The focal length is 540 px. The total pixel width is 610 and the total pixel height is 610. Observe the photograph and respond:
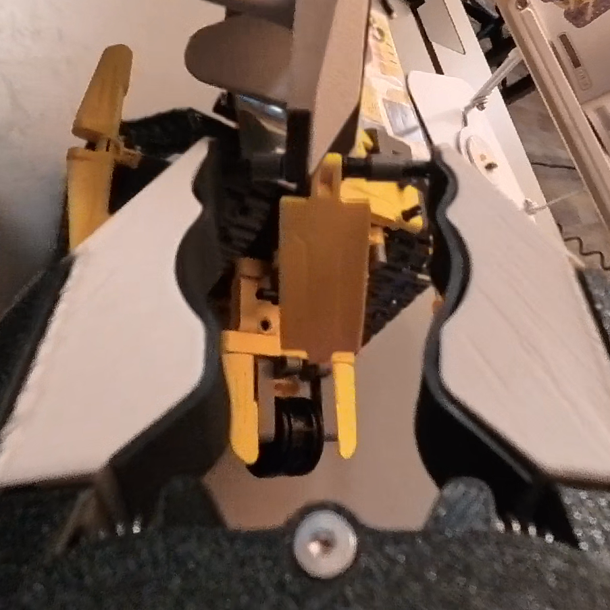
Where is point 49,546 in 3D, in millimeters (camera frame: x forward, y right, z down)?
(63, -26, 23)

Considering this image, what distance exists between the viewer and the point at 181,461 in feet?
0.245

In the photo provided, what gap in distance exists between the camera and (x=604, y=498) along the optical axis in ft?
0.209

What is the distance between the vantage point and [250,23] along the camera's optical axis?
167mm

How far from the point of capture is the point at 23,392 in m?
0.076

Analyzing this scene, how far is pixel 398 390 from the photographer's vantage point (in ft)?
1.275

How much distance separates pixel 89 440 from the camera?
0.071 m

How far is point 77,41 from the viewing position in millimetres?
285

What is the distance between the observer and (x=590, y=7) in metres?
0.403

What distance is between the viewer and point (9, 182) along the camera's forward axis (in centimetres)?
24.7
